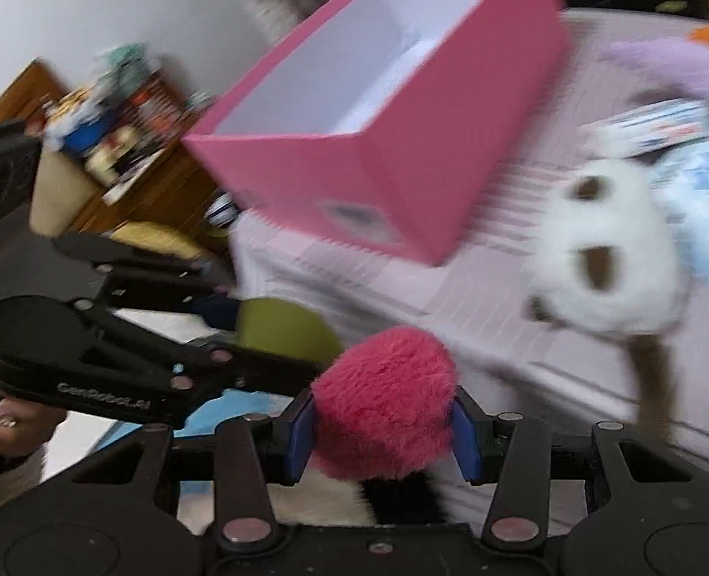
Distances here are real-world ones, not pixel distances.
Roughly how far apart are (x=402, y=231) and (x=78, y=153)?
1.42 metres

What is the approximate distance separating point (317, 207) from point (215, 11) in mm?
1630

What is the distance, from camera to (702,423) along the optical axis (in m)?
0.15

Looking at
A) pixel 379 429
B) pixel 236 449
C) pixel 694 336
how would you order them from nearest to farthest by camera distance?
1. pixel 236 449
2. pixel 379 429
3. pixel 694 336

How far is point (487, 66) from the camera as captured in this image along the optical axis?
26.8 centimetres

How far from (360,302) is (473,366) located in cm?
8.9

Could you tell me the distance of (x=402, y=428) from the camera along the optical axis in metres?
0.12

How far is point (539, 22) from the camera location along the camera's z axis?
0.31 m

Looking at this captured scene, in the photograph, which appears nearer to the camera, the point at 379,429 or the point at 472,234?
the point at 379,429

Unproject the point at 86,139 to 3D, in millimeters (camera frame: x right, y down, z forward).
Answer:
(-859, -475, 1214)

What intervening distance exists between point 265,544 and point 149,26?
1.79m

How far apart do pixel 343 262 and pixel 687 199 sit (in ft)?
0.75

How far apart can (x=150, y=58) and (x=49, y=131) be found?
1.462 ft

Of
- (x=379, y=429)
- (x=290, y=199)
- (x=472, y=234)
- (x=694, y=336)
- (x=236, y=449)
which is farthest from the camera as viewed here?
(x=290, y=199)

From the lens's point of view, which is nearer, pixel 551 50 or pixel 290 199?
pixel 290 199

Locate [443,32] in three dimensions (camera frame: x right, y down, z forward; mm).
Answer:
(91, -275, 426)

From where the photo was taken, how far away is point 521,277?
0.791 ft

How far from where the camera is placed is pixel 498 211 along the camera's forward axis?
0.909 ft

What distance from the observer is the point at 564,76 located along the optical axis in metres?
0.32

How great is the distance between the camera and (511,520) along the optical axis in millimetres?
58

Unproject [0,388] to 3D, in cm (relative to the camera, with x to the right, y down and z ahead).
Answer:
(-12.9, 3.5, 12.5)

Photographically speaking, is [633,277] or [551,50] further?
[551,50]

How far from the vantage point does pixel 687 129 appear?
20.5 cm
